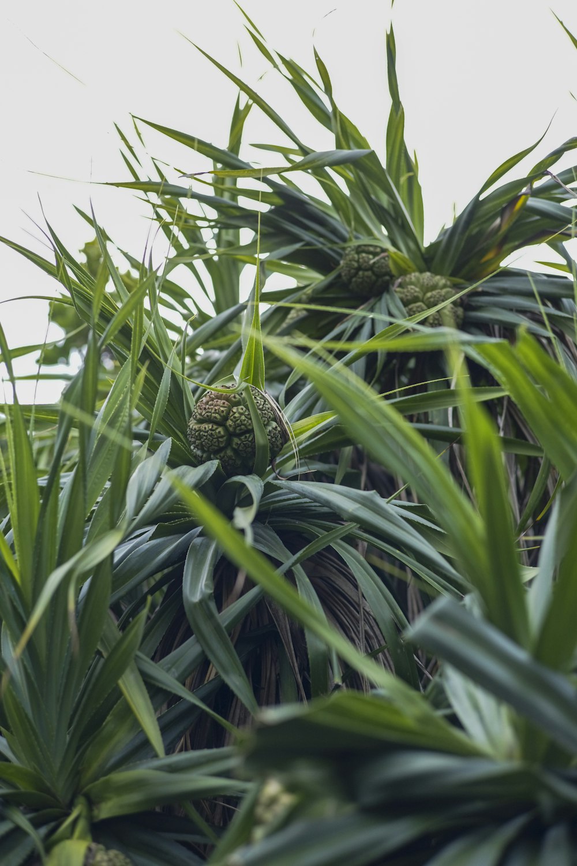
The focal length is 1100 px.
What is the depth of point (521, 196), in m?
2.605
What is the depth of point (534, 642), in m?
1.358
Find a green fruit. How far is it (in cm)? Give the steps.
Position in the image: (233, 429)
Endpoints: (188, 431), (285, 427)
Apparent size = sqrt((285 - 188)**2 + (431 - 427)**2) = 97 px
Physical size ~ 18.9 cm
Distance = focal length * physical size / apparent size = 1100 * 18.9 / 97 = 214.3 cm
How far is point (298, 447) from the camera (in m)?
2.201
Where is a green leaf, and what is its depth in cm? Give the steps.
Position in the image: (494, 524)
Endpoints: (468, 389), (521, 645)
Apparent size = sqrt((521 - 468)**2 + (645 - 389)**2) = 261 px
Physical size ~ 32.5 cm
Distance = focal length * physical size / apparent size = 1100 * 32.5 / 261 = 137.0 cm
